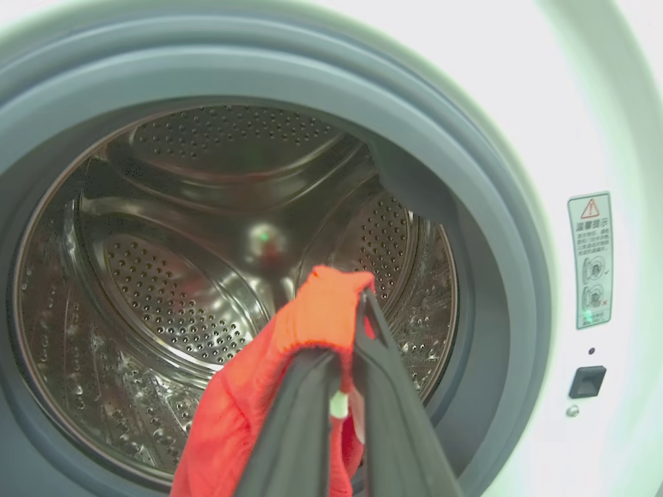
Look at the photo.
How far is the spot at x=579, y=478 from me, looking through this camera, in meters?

Approximately 0.189 m

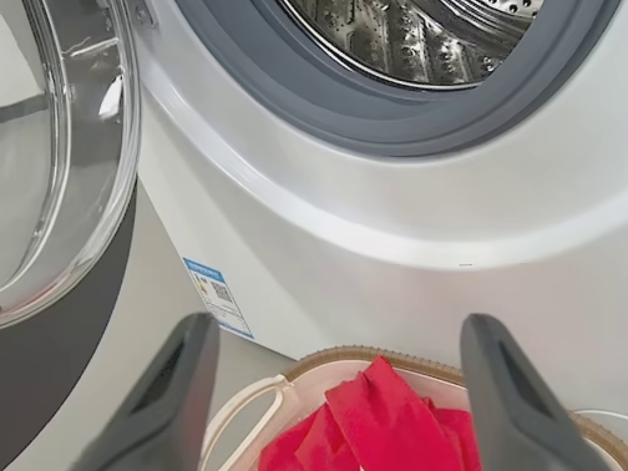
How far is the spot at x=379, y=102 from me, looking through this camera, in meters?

Approximately 0.426 m

